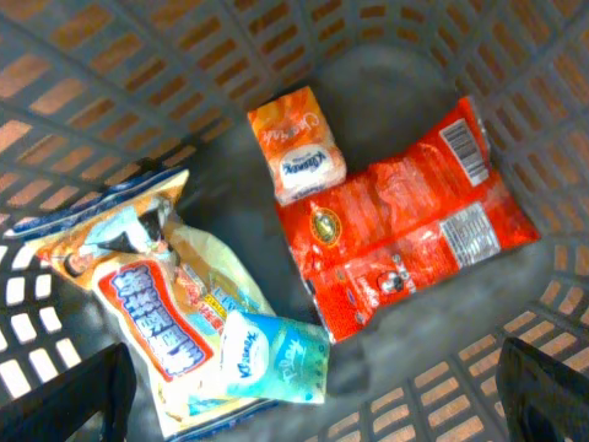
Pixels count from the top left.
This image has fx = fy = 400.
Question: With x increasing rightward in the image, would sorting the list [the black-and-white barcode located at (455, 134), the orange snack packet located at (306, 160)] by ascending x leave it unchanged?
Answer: no

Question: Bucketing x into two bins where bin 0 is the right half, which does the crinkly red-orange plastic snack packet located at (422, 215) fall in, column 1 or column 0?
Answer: column 0

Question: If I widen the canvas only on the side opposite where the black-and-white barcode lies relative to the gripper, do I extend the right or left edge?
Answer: left

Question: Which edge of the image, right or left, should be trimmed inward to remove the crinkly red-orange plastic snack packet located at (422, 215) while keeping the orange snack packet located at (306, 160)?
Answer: right

